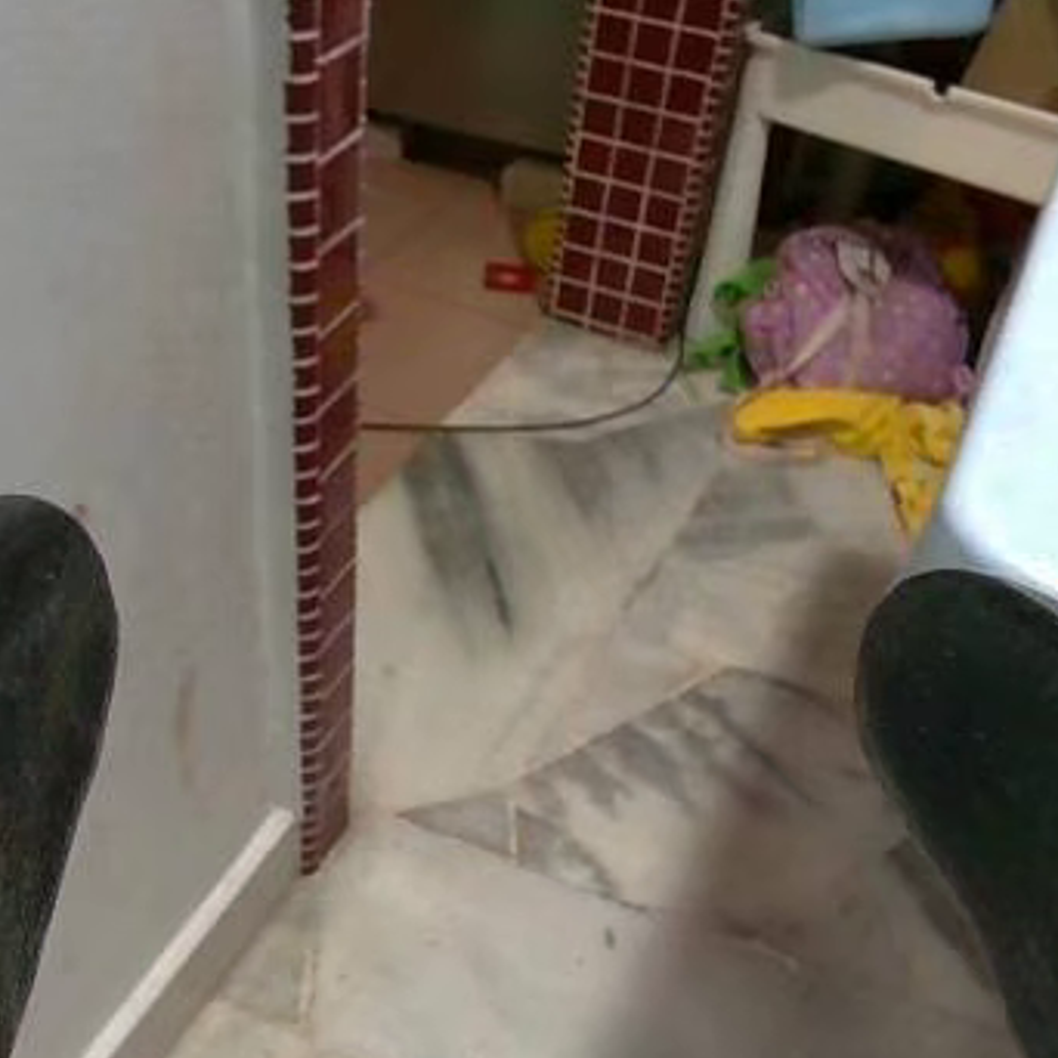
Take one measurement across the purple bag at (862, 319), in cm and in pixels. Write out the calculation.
Actual size ≈ 19.6 cm
Edges: (856, 387), (871, 227)
Size in pixels = √((871 - 856)² + (387 - 227)²) = 161 px
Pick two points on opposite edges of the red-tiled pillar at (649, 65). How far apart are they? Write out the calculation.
Actual size ≈ 17.1 cm
Edges: (586, 54), (735, 80)
Size in pixels = √((735 - 586)² + (80 - 54)²) = 151 px
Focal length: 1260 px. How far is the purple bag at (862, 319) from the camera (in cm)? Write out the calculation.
Distance = focal length × actual size / size in pixels = 1260 × 19.6 / 161 = 153.4 cm
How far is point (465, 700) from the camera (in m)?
1.147
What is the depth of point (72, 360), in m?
0.546
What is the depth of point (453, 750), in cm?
110.4
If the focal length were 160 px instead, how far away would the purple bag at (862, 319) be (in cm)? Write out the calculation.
Distance = focal length × actual size / size in pixels = 160 × 19.6 / 161 = 19.5 cm
